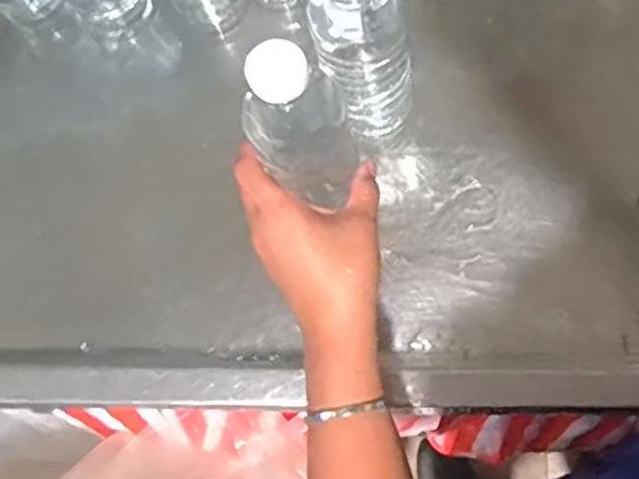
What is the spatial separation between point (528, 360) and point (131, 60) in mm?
411

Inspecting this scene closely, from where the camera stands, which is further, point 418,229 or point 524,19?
point 524,19

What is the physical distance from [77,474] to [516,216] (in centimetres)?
63.4

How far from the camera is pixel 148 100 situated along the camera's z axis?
0.62m

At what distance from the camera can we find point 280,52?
34.9 cm

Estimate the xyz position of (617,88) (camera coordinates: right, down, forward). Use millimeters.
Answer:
(275, -139, 601)

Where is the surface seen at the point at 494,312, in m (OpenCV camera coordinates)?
(0.129, 0.053, 0.500)

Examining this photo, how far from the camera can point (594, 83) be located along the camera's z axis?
1.969 ft

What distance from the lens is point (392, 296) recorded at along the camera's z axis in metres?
0.51

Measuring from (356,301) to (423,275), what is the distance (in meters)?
0.12

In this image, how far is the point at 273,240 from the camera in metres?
0.43

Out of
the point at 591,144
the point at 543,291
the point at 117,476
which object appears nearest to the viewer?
the point at 543,291

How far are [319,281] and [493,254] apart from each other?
0.523ft

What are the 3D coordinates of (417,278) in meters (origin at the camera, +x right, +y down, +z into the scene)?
(0.074, 0.028, 0.514)

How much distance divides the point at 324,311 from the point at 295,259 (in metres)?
0.04

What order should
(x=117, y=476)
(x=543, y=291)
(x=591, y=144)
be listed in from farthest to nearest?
(x=117, y=476), (x=591, y=144), (x=543, y=291)

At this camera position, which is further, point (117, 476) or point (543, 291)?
point (117, 476)

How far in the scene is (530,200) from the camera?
519 millimetres

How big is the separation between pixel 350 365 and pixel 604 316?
205 millimetres

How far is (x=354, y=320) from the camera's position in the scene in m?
0.41

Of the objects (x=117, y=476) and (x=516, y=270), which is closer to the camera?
(x=516, y=270)

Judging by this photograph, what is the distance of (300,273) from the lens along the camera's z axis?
424mm

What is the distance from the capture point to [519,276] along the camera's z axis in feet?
1.66
